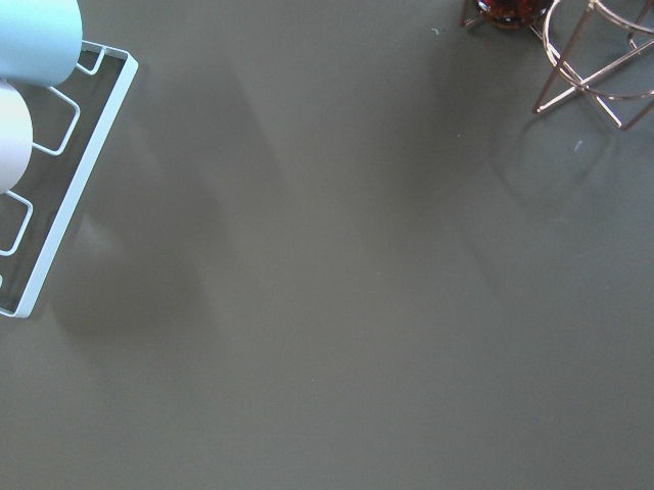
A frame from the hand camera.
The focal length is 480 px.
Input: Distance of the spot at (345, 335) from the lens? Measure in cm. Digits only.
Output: 32.7
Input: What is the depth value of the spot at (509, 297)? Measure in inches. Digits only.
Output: 12.5
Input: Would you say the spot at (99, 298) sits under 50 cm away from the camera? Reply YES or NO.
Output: YES
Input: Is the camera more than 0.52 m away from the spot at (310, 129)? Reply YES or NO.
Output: NO
